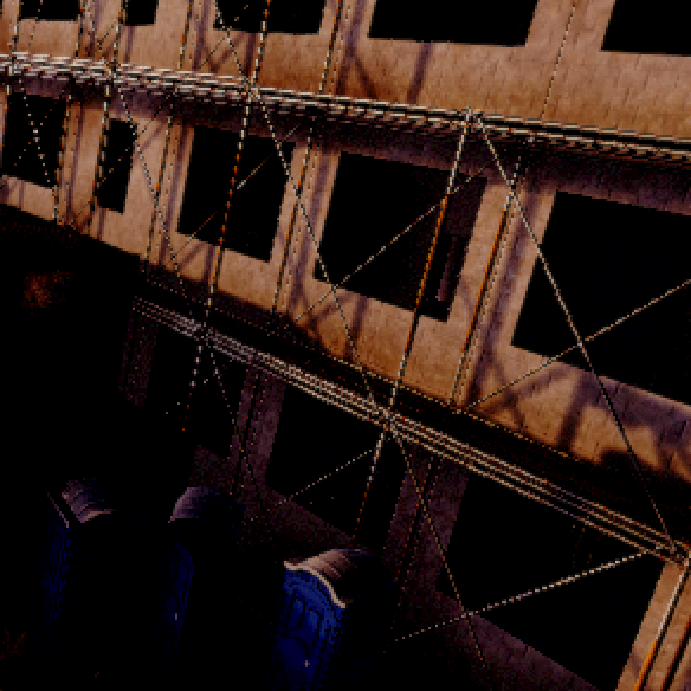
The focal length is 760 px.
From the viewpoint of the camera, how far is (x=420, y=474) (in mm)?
12028

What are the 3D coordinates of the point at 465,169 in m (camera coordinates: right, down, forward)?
(1.74, -2.58, 11.62)

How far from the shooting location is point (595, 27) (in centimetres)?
1045

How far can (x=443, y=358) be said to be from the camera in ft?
38.7

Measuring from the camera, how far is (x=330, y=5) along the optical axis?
13312mm

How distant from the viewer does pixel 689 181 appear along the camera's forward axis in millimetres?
9667

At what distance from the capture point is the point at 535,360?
35.6 ft

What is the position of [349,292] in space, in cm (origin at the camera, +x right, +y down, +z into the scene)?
(2, -86, 1298)

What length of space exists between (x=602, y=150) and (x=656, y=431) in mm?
3654

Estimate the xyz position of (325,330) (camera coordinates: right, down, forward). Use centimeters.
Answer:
(-39, -22, 1330)

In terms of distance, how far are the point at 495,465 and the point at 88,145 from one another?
523 inches

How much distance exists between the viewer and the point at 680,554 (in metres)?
7.93

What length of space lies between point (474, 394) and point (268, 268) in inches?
191

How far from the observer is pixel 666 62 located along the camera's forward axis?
9875 mm

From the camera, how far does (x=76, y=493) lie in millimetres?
10035
